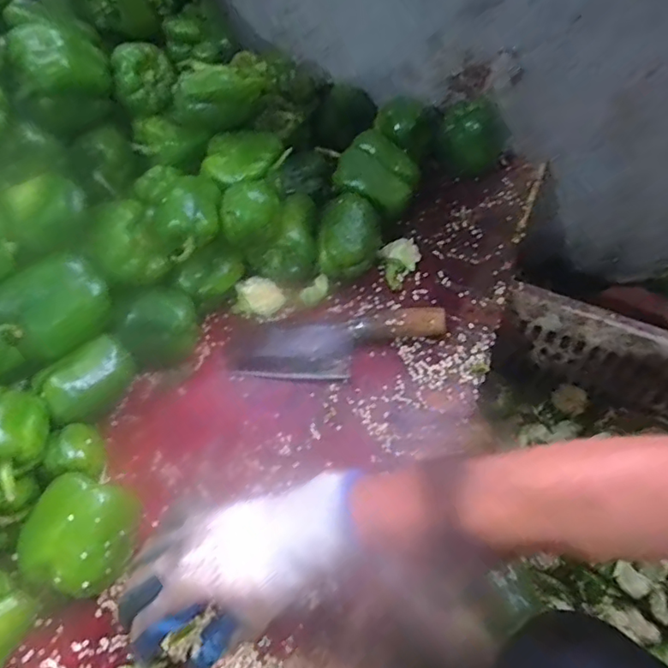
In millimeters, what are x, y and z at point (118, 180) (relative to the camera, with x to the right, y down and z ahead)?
(-220, -157, 553)

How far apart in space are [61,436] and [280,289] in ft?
0.832

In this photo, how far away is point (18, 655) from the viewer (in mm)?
421

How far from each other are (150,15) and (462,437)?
1.899ft

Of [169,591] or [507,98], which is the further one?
[507,98]

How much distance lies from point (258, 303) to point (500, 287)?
0.262 m

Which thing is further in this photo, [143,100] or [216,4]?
[216,4]

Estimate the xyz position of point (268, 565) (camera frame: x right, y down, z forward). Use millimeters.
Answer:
(-39, 138, 318)

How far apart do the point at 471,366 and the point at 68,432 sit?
376 mm

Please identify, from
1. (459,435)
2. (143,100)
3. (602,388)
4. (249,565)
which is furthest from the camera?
(602,388)

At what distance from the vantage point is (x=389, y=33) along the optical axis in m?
0.666

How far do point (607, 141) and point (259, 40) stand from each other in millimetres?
459

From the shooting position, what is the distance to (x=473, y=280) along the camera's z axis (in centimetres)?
58.8

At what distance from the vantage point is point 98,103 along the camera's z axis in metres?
0.514

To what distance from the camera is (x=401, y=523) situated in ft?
0.995

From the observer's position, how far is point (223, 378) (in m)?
0.541

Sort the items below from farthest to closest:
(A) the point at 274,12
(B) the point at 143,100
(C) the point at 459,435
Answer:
(A) the point at 274,12
(B) the point at 143,100
(C) the point at 459,435

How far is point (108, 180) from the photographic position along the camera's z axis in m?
0.548

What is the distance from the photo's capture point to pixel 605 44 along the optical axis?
0.545 meters

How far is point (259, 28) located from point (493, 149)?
34.1 centimetres

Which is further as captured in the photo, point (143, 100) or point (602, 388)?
point (602, 388)

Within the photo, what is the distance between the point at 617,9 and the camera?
1.658 ft

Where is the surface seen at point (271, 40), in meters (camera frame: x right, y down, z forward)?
(-0.083, -0.384, 0.712)
